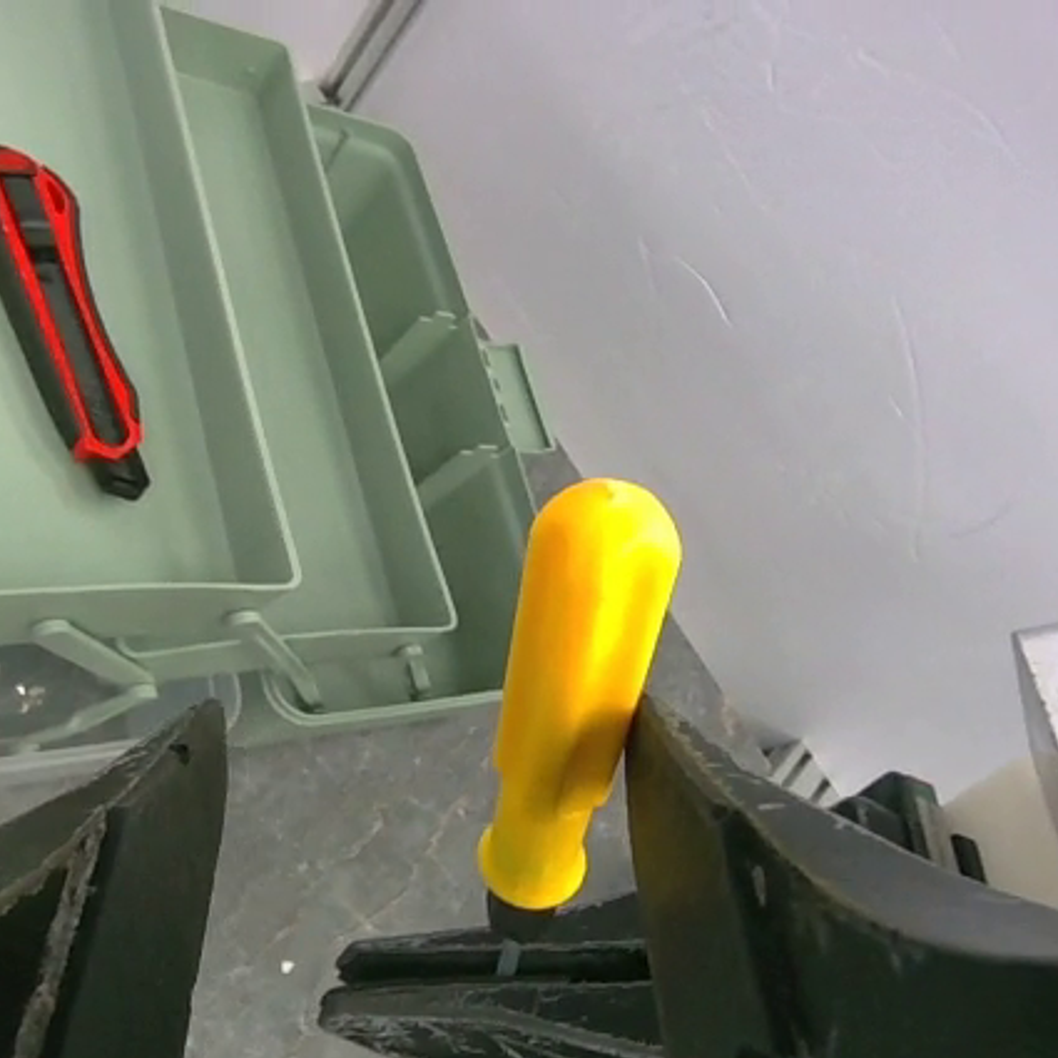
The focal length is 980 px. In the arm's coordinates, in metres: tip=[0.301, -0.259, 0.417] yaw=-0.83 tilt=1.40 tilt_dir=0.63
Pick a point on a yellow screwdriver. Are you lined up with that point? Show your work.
Yellow screwdriver: pixel (603, 558)
Spot straight below the gripper: (73, 941)
Offset right in the image ≈ 0.000 m
Offset up in the image ≈ 0.009 m
Image right, in the arm's axes = (cos(yaw), sin(yaw)) = (cos(-0.83), sin(-0.83)) = (0.675, -0.738)
Image up, in the arm's axes = (-sin(yaw), cos(yaw)) = (0.738, 0.675)
Move = offset right · image right + offset up · image up = 0.000 · (0.675, -0.738) + 0.009 · (0.738, 0.675) = (0.007, 0.006) m
Target = tip + move = (0.301, -0.259) + (0.007, 0.006) = (0.308, -0.253) m
Distance to move = √(0.007² + 0.006²) = 0.009 m
Lined up (within 0.02 m)? 0.009 < 0.02, so yes
